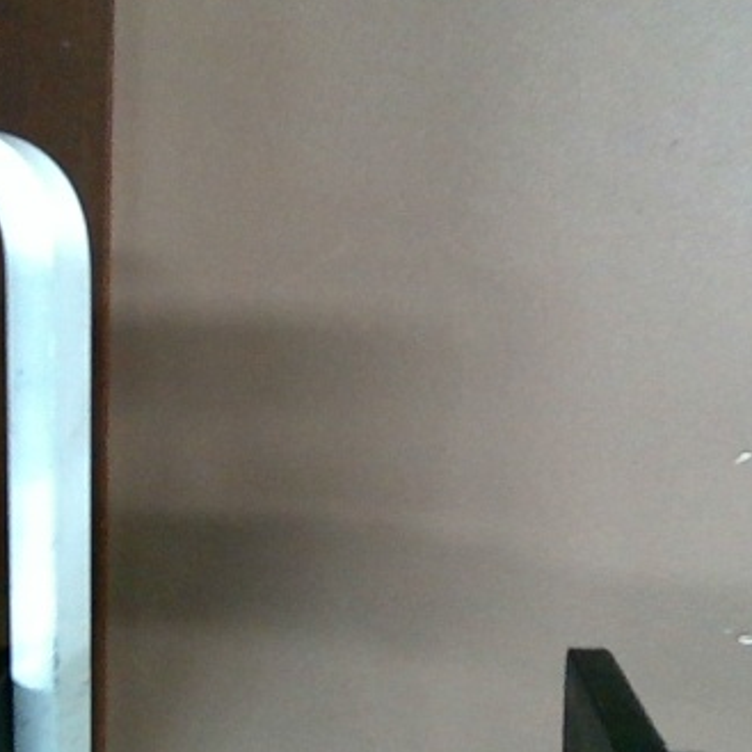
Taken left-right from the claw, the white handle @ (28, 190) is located 0.04 m to the left.
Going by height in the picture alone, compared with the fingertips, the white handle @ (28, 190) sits higher.
